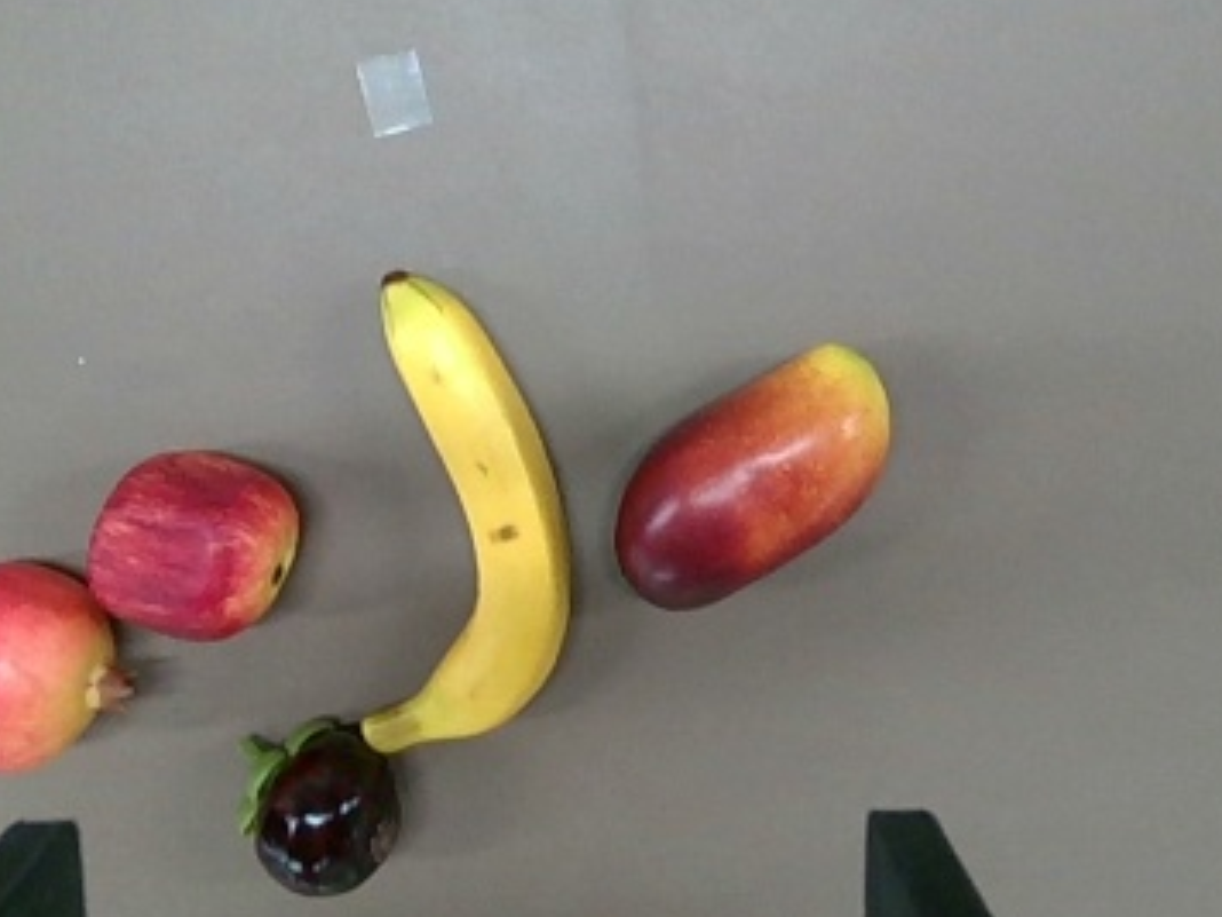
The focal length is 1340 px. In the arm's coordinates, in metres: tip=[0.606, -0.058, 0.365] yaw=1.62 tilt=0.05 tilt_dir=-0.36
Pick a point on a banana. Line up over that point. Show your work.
Banana: pixel (492, 516)
Spot straight below the gripper: (562, 371)
Error right in the image ≈ -0.026 m
Error up in the image ≈ -0.049 m
Image right, in the arm's axes = (cos(yaw), sin(yaw)) = (cos(1.62), sin(1.62)) = (-0.049, 0.999)
Image up, in the arm's axes = (-sin(yaw), cos(yaw)) = (-0.999, -0.049)
Move = error right × image right + error up × image up = -0.026 × (-0.049, 0.999) + (-0.049) × (-0.999, -0.049) = (0.050, -0.024) m
Target = tip + move = (0.606, -0.058) + (0.050, -0.024) = (0.656, -0.082) m
Length of the move = √(0.050² + (-0.024)²) = 0.055 m
Lined up before moving (within 0.02 m)? 0.055 ≥ 0.02, so no
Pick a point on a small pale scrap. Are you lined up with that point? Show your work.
Small pale scrap: pixel (389, 91)
Spot straight below the gripper: (562, 371)
Error right in the image ≈ -0.066 m
Error up in the image ≈ 0.112 m
Image right, in the arm's axes = (cos(yaw), sin(yaw)) = (cos(1.62), sin(1.62)) = (-0.049, 0.999)
Image up, in the arm's axes = (-sin(yaw), cos(yaw)) = (-0.999, -0.049)
Move = error right × image right + error up × image up = -0.066 × (-0.049, 0.999) + 0.112 × (-0.999, -0.049) = (-0.109, -0.071) m
Target = tip + move = (0.606, -0.058) + (-0.109, -0.071) = (0.497, -0.129) m
Length of the move = √((-0.109)² + (-0.071)²) = 0.130 m
Lined up (within 0.02 m)? 0.130 ≥ 0.02, so no
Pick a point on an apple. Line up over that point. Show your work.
Apple: pixel (197, 547)
Spot straight below the gripper: (562, 371)
Error right in the image ≈ -0.132 m
Error up in the image ≈ -0.052 m
Image right, in the arm's axes = (cos(yaw), sin(yaw)) = (cos(1.62), sin(1.62)) = (-0.049, 0.999)
Image up, in the arm's axes = (-sin(yaw), cos(yaw)) = (-0.999, -0.049)
Move = error right × image right + error up × image up = -0.132 × (-0.049, 0.999) + (-0.052) × (-0.999, -0.049) = (0.058, -0.129) m
Target = tip + move = (0.606, -0.058) + (0.058, -0.129) = (0.664, -0.187) m
Length of the move = √(0.058² + (-0.129)²) = 0.141 m
Lined up before moving (within 0.02 m)? 0.141 ≥ 0.02, so no
